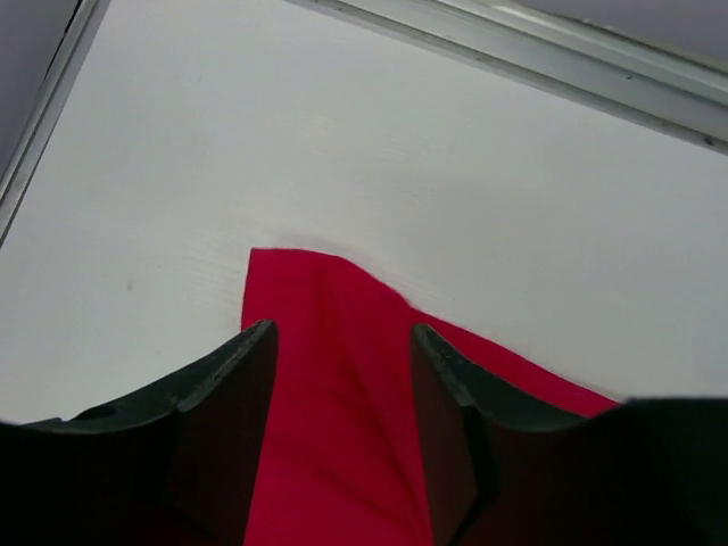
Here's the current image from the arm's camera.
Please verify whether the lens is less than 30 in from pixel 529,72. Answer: Yes.
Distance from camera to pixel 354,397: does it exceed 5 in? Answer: Yes.
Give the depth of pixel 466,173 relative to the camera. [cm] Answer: 33.2 cm.
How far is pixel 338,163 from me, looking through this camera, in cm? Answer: 33.2 cm.
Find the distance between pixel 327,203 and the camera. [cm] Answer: 32.9 cm.
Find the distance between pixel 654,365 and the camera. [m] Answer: 0.318 m.
